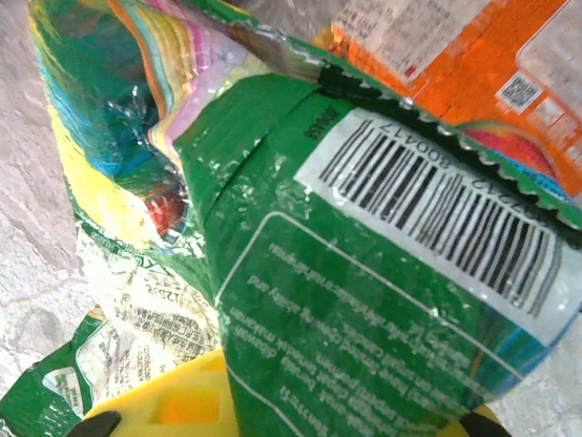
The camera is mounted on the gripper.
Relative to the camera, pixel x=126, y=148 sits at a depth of eight centimetres.
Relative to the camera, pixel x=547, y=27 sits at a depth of fifteen centimetres.
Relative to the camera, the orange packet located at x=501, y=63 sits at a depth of fifteen centimetres.
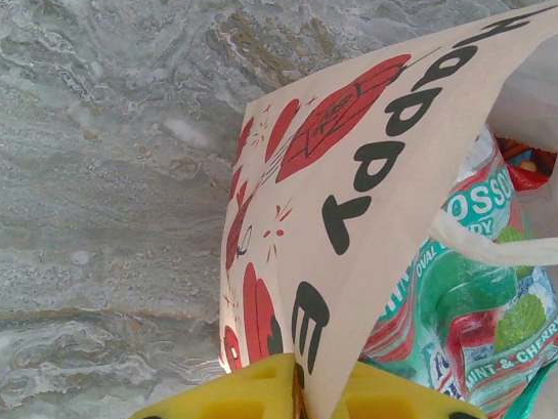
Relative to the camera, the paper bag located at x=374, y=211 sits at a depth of seven centimetres.
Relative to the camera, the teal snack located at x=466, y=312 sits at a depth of fourteen centimetres.
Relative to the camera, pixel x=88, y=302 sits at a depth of twenty-eight centimetres.
